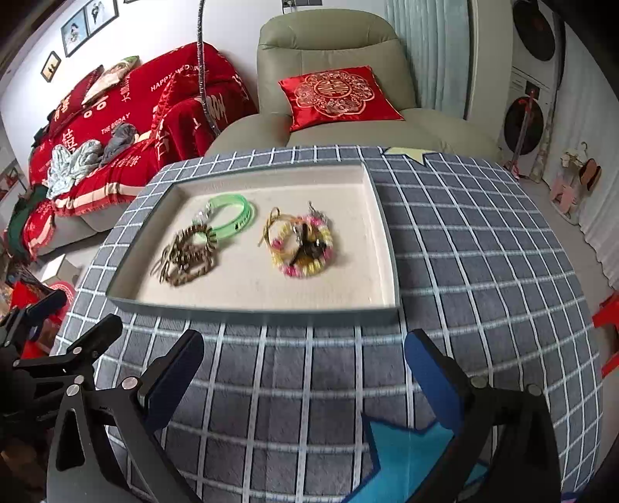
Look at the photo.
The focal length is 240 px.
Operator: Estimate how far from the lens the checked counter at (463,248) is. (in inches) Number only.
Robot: 8.9
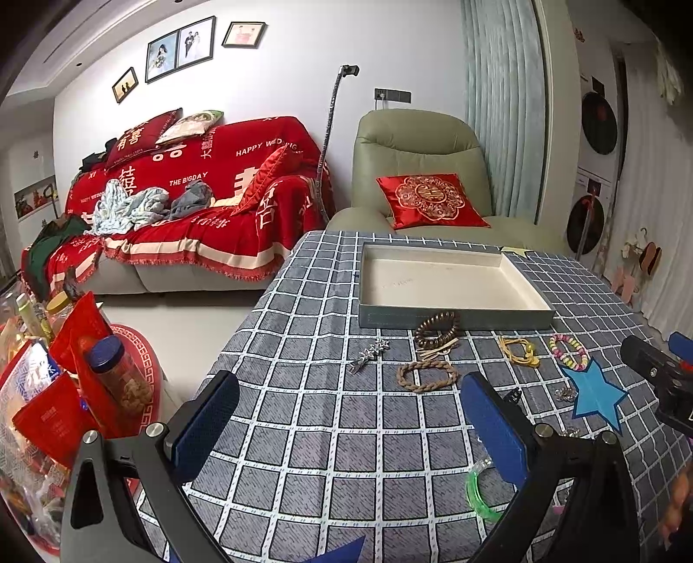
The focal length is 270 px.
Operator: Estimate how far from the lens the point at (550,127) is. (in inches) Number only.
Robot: 34.1
